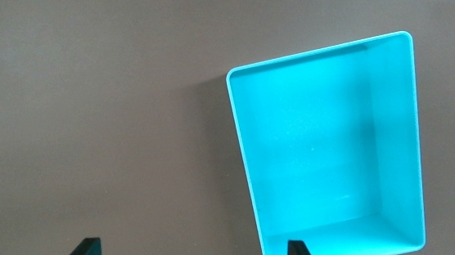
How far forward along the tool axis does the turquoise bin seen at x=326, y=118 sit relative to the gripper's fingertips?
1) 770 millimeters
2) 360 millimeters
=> 2
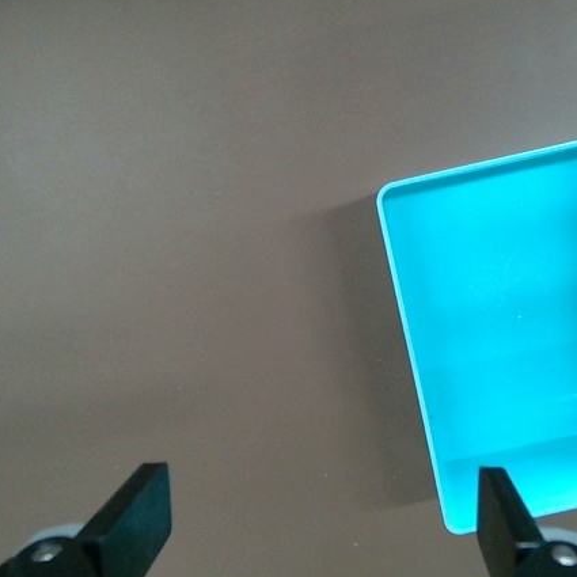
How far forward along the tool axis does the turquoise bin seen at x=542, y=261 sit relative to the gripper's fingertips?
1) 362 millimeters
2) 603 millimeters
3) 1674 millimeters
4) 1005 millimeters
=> 1
